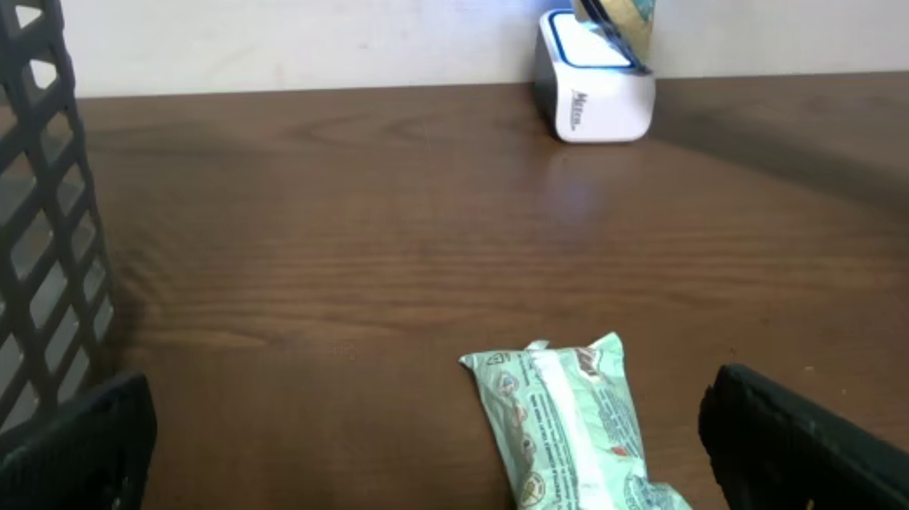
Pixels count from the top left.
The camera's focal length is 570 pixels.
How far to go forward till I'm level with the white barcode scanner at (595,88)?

Estimated 39.9 cm.

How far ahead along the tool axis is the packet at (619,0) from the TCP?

36.1 cm or so.

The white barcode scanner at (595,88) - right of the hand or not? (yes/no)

yes

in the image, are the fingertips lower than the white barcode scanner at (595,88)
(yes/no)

Yes.

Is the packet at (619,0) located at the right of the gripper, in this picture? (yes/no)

yes

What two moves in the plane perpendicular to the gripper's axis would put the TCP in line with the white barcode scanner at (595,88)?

Move 14.1 cm right and 5.6 cm down.

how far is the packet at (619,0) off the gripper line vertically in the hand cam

Just 1.9 cm up.

